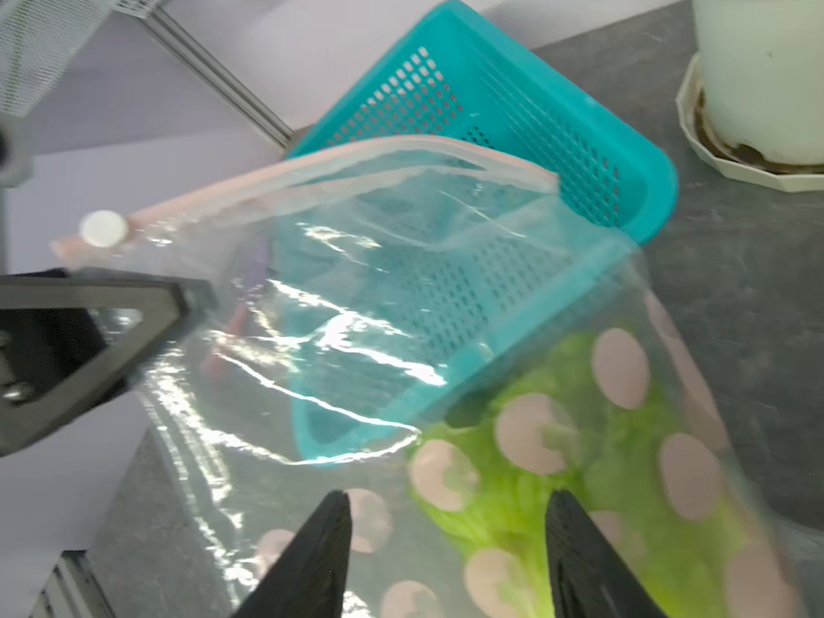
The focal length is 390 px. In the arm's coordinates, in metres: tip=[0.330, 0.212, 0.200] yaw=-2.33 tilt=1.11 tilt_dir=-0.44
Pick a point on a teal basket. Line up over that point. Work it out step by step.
Teal basket: at (459, 83)
Spot straight below the gripper: (616, 540)
Error right in the picture ≈ -0.069 m
Error up in the picture ≈ 0.405 m
Picture right, in the arm's axes = (cos(yaw), sin(yaw)) = (cos(-2.33), sin(-2.33)) = (-0.688, -0.725)
Picture up, in the arm's axes = (-sin(yaw), cos(yaw)) = (0.725, -0.688)
Move = error right · picture right + error up · picture up = -0.069 · (-0.688, -0.725) + 0.405 · (0.725, -0.688) = (0.341, -0.229) m
Target = tip + move = (0.330, 0.212) + (0.341, -0.229) = (0.671, -0.017) m
Length of the move = √(0.341² + (-0.229)²) = 0.411 m
Lined up before the move (within 0.02 m)? 0.411 ≥ 0.02, so no
